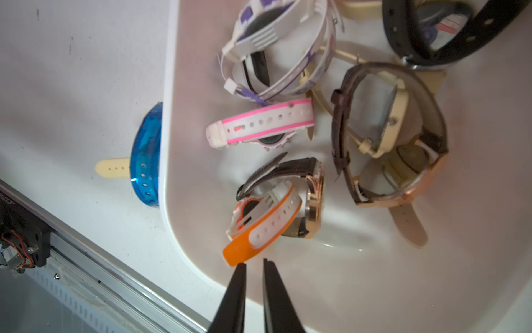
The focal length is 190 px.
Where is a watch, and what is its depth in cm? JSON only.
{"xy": [265, 126], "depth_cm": 10.3}
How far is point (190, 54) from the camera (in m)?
0.11
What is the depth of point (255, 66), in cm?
12.2
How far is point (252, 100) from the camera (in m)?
0.11
